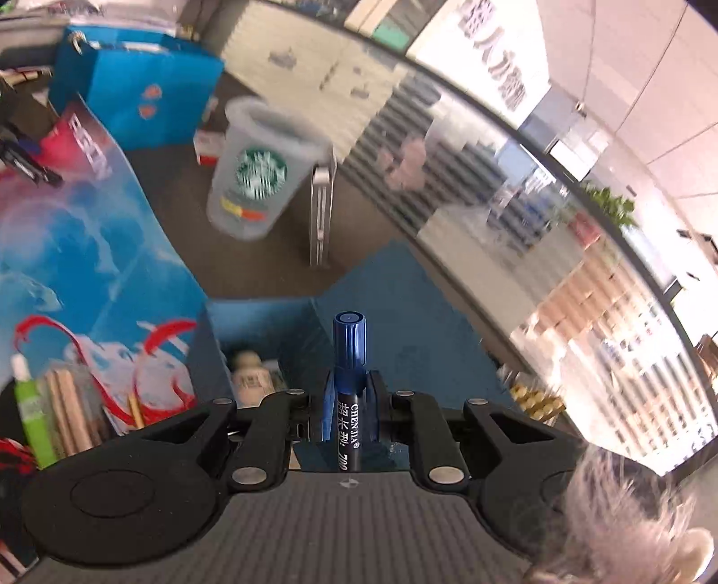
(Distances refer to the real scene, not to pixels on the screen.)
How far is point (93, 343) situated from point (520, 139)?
541 millimetres

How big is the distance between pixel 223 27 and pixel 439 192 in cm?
77.3

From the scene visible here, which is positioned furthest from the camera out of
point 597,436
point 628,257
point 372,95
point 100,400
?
point 372,95

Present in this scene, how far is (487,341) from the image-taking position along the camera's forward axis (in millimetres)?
434

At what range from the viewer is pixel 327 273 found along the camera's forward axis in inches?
20.86

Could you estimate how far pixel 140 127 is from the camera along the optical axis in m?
0.45

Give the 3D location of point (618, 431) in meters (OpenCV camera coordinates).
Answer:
(0.396, 0.194, 0.341)

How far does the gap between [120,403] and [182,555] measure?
272 mm

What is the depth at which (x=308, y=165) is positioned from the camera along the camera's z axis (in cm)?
41.1

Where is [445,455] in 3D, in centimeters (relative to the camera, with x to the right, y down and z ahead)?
(2.0, 3.3, 6.3)

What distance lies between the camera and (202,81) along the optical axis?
1.563 feet

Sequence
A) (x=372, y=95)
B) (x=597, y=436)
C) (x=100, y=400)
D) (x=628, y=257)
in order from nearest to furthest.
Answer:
(x=100, y=400) → (x=628, y=257) → (x=597, y=436) → (x=372, y=95)

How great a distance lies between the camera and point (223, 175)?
41.1 centimetres

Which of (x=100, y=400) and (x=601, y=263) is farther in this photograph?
(x=601, y=263)

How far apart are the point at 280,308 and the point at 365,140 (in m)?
0.34

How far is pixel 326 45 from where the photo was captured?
0.49 metres

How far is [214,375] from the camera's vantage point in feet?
0.77

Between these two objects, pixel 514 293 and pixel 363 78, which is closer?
pixel 514 293

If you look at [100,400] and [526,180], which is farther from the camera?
[526,180]

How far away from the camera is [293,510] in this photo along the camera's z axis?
4.7 centimetres

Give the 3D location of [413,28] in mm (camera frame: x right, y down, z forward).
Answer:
(271, -1103, 1023)

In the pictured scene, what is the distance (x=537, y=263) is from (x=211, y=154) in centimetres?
61.0

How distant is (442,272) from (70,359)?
0.46 metres
